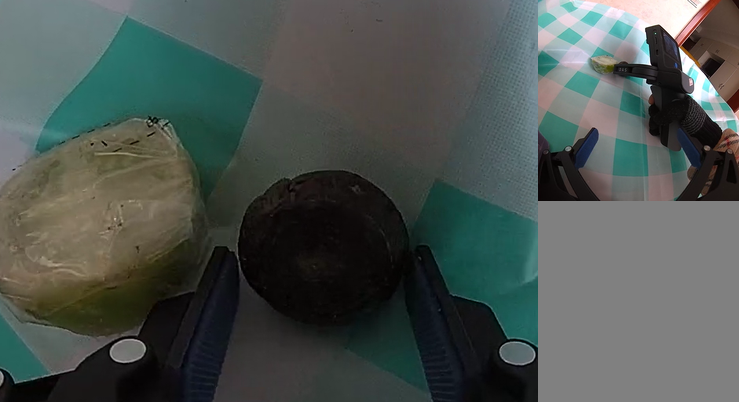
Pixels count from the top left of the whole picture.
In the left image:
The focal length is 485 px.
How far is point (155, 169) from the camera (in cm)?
11.6
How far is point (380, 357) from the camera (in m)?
0.115
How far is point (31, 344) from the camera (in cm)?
11.5
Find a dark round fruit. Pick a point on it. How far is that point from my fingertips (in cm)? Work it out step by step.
Where the fingertips would meet: pixel (324, 275), depth ≈ 12.9 cm
Dark round fruit: pixel (323, 246), depth ≈ 10.7 cm
Ahead = object depth - fingertip depth = 10.7 - 12.9 = -2.2 cm
Right of the fingertips ≈ 0.0 cm
Down from the fingertips ≈ -1.3 cm
Total distance = sqrt(ahead^2 + right^2 + down^2) = sqrt((-2.2)^2 + 0.0^2 + (-1.3)^2) = 2.6 cm
